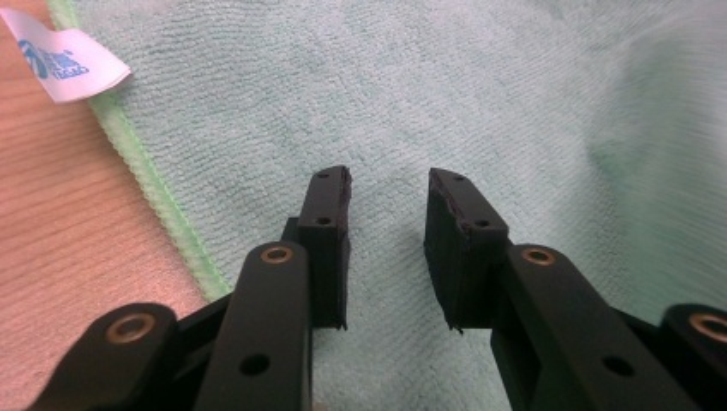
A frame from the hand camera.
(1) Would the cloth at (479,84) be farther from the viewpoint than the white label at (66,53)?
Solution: yep
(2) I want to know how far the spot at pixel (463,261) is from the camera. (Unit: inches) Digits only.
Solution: 2.9
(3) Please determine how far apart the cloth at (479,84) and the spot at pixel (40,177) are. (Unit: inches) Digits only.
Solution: 5.7
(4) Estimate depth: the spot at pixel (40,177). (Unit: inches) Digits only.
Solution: 3.8
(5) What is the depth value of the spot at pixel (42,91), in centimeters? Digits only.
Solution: 10.6
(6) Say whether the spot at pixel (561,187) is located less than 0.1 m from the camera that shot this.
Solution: nope
